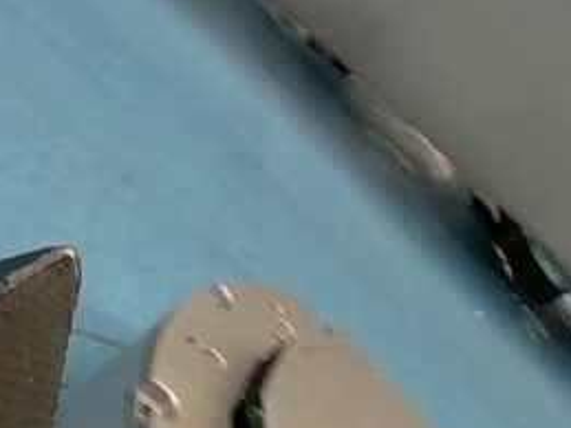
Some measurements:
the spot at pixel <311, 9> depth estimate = 20.7in
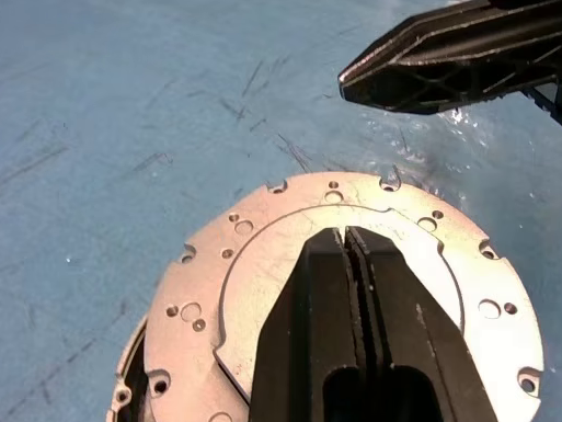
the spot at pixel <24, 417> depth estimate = 5.5in
